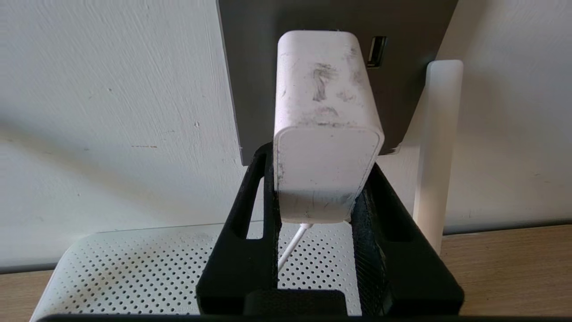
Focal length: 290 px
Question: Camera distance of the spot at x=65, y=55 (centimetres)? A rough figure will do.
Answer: 12 cm.

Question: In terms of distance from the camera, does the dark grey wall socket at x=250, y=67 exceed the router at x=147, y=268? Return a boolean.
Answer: false

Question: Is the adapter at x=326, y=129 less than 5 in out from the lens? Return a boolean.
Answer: true

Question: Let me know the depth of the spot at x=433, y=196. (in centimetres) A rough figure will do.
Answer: 14 cm, roughly.

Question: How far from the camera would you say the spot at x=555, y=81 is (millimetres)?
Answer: 154 mm.

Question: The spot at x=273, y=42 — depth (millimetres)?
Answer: Close to 115 mm.

